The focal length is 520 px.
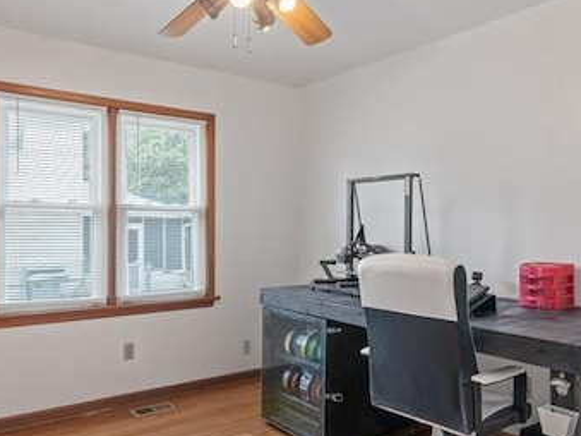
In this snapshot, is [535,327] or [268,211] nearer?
[535,327]

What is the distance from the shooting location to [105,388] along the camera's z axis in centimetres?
356

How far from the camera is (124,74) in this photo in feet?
12.2

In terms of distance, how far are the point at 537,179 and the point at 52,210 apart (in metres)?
2.98

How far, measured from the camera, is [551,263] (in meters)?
2.85

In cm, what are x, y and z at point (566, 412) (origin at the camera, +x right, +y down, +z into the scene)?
(101, 71, 196)

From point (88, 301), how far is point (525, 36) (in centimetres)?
318

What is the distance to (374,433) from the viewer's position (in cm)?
315

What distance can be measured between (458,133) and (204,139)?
1.91 meters

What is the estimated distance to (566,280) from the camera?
8.89ft

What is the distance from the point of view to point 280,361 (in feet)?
10.8

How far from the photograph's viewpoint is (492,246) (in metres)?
3.16

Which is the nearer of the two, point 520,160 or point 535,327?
point 535,327

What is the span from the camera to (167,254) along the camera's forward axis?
13.0 feet

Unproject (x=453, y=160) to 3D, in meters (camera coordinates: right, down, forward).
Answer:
(1.03, -0.37, 3.37)

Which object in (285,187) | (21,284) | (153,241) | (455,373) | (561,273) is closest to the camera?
(455,373)

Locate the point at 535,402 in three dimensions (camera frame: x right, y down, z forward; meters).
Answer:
(1.35, 1.02, 2.95)

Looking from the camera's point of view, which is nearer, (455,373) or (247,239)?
(455,373)

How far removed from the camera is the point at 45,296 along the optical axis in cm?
337

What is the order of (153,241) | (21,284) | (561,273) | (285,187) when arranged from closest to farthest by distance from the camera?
(561,273)
(21,284)
(153,241)
(285,187)

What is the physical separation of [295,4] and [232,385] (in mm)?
3015

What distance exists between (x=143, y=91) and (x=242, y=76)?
0.88m

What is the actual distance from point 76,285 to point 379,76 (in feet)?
8.62
